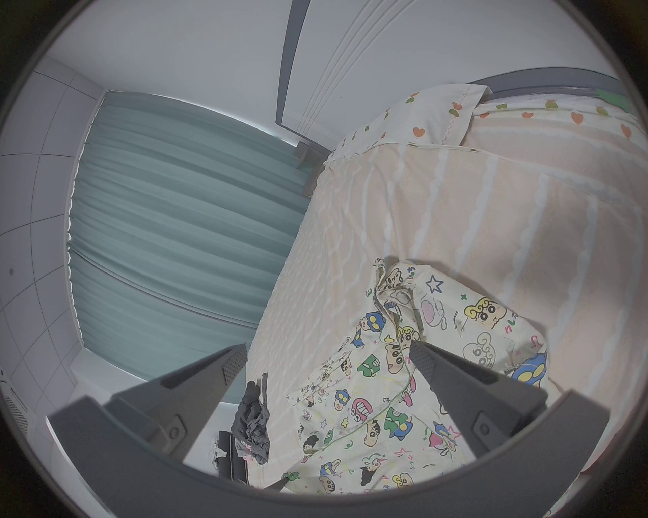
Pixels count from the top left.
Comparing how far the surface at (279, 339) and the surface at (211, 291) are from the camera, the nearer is the surface at (279, 339).
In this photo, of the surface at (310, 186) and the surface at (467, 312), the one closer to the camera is the surface at (467, 312).
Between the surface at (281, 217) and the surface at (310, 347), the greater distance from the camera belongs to the surface at (281, 217).
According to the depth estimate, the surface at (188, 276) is 4.4 feet from the camera.
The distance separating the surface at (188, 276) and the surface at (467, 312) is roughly 6.0 feet.
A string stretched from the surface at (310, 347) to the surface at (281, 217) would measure 3.9 feet.
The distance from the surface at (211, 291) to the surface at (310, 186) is 4.2 feet.
